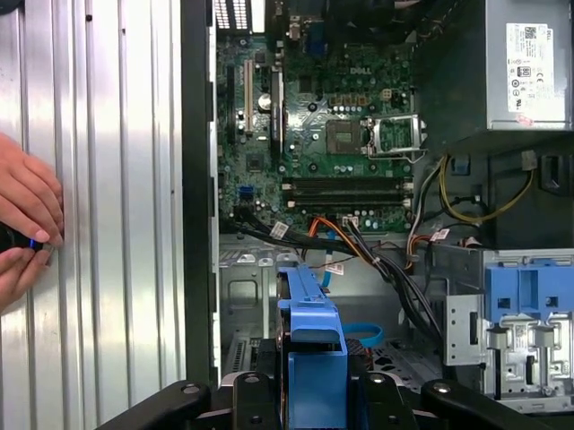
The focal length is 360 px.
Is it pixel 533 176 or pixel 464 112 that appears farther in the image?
pixel 533 176

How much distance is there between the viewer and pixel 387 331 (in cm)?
46.4

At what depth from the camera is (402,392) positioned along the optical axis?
4.49 inches

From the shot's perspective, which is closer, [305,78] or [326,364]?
[326,364]

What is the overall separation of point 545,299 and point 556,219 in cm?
8.9

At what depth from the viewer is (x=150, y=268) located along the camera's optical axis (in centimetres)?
44.6

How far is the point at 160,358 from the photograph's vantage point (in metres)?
0.446

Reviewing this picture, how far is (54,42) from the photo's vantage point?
0.439 m

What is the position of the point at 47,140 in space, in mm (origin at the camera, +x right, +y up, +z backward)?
(-295, 98, -439)

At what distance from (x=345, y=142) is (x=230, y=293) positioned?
0.236 meters

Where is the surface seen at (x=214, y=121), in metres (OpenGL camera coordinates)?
(-0.056, 0.078, -0.283)

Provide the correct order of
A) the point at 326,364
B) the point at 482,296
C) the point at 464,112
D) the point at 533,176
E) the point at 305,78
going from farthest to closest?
the point at 305,78
the point at 533,176
the point at 464,112
the point at 482,296
the point at 326,364

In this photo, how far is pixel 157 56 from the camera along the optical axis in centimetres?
44.6

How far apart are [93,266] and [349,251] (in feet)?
1.038

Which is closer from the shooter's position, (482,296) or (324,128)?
(482,296)

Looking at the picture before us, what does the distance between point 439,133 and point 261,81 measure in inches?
8.45

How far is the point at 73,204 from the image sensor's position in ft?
1.445

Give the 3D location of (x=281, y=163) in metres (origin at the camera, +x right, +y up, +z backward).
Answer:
(-0.005, 0.068, -0.436)

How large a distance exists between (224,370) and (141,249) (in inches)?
7.42

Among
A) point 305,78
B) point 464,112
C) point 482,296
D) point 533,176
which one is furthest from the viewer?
point 305,78

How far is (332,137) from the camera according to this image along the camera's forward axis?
1.437 feet

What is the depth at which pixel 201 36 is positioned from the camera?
0.277 metres

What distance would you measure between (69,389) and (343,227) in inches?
15.56
